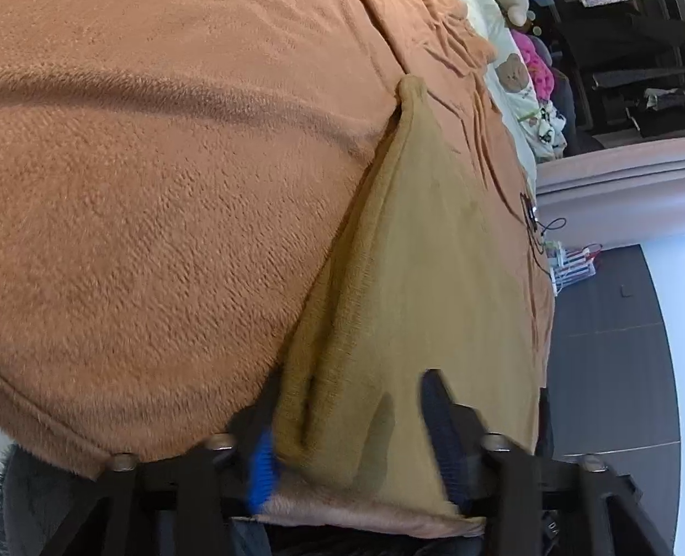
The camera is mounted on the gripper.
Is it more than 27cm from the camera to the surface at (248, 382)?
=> No.
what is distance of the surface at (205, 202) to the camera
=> 11.0cm.
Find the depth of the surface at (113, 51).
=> 8.0cm.
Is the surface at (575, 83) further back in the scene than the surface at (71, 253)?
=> Yes.
